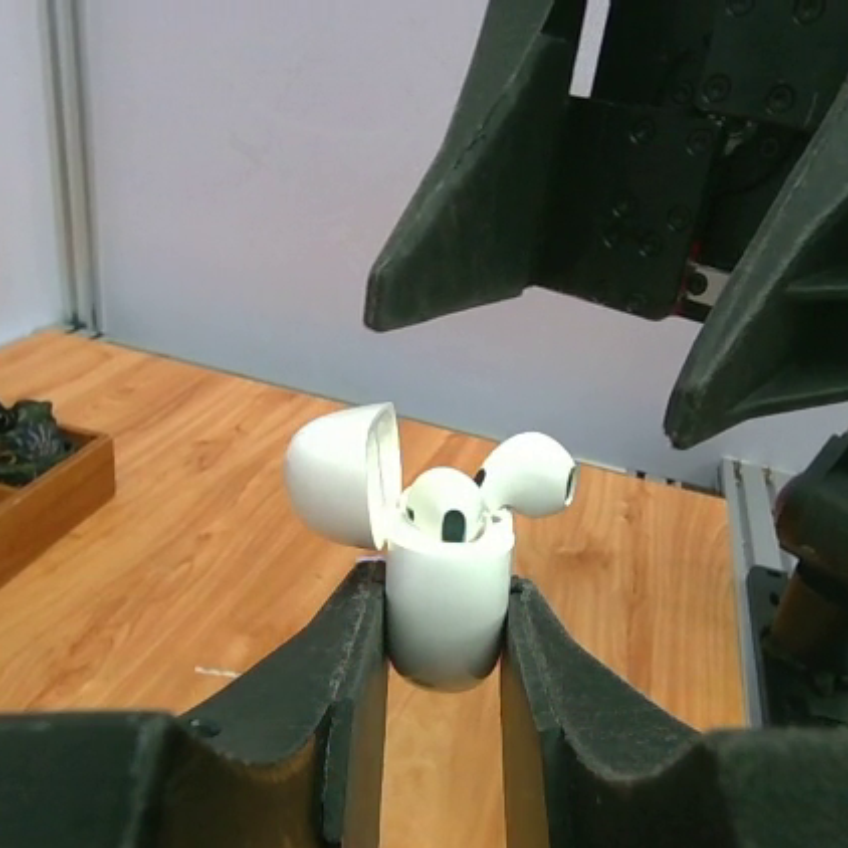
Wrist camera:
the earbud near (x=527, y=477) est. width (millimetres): 17
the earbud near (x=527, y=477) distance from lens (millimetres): 127
